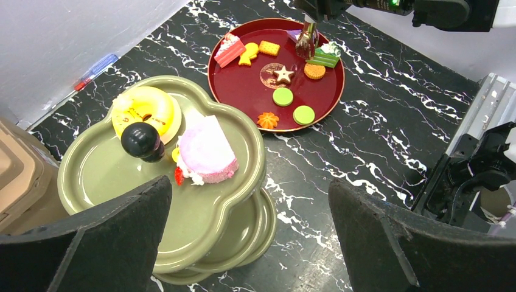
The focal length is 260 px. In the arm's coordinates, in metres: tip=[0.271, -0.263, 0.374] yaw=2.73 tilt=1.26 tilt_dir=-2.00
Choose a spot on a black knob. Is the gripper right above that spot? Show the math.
Black knob: at (142, 144)
Spot straight below the gripper: (244, 223)
Gap right in the image ≈ -0.082 m
Gap up in the image ≈ 0.040 m
Image right, in the arm's axes = (cos(yaw), sin(yaw)) = (cos(2.73), sin(2.73)) = (-0.916, 0.400)
Image up, in the arm's axes = (-sin(yaw), cos(yaw)) = (-0.400, -0.916)
Move = gap right × image right + gap up × image up = -0.082 × (-0.916, 0.400) + 0.040 × (-0.400, -0.916) = (0.059, -0.069) m
Goal = tip + move = (0.271, -0.263) + (0.059, -0.069) = (0.330, -0.332) m
Distance to move = √(0.059² + (-0.069)²) = 0.091 m
Lined up (within 0.02 m)? 0.091 ≥ 0.02, so no
